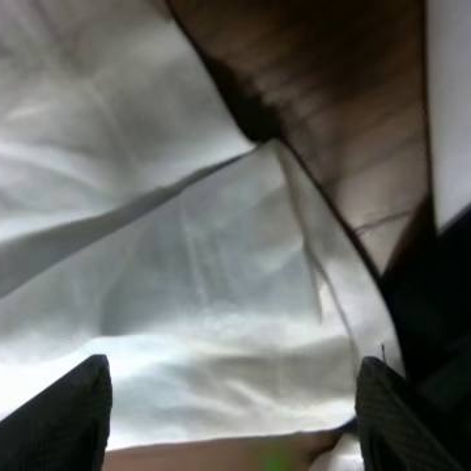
| lateral correction for the white fabric located at (56, 229) | left |
| TCP advance needed to reach the white fabric located at (56, 229) | 3.3 centimeters |
